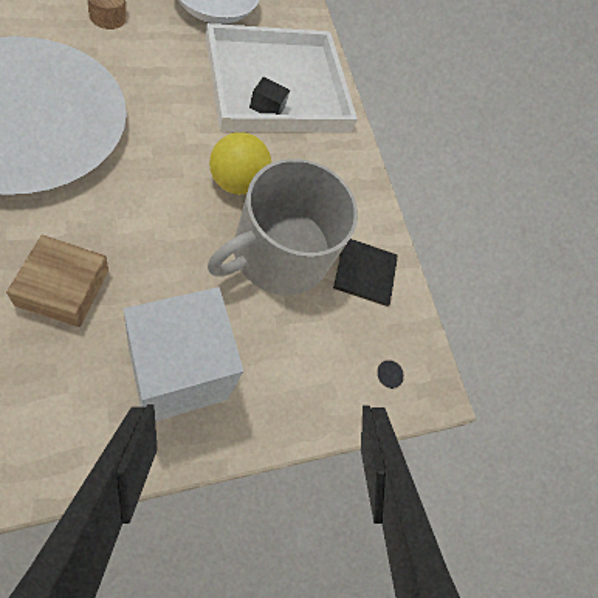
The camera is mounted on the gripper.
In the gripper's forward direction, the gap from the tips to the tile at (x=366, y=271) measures 12.4in.
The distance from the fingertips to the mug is 13.3in.
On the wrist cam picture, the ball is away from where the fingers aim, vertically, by 1.4in up.
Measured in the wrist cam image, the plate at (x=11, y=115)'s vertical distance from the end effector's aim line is 2.9in up.
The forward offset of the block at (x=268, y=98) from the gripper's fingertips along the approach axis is 15.9in.
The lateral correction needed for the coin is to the right.
